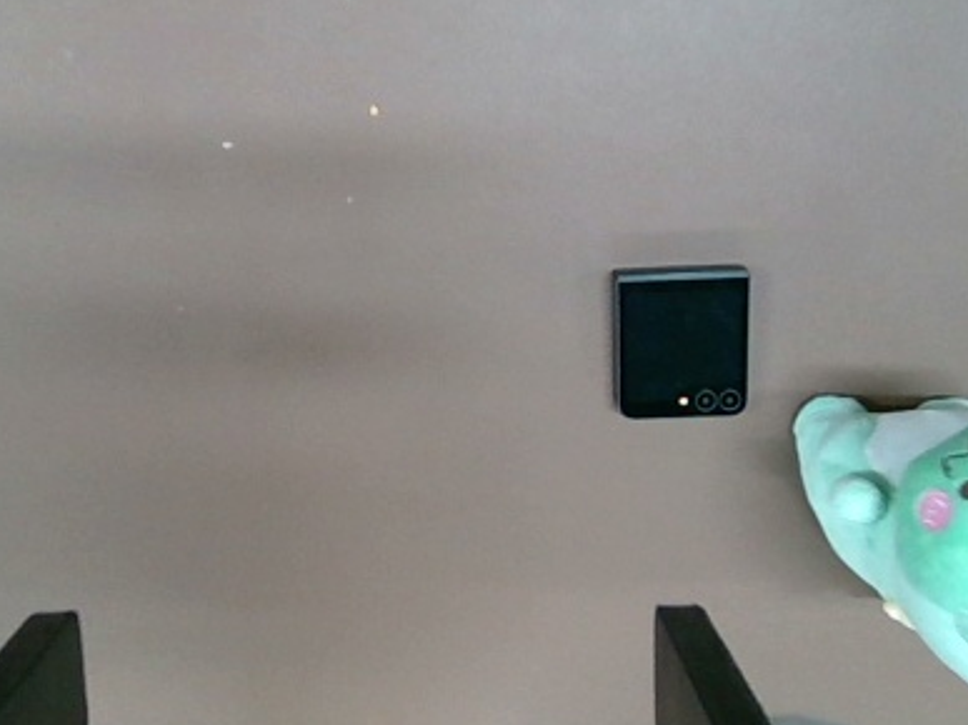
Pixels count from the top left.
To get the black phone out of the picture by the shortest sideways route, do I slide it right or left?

right

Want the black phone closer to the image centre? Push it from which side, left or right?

right

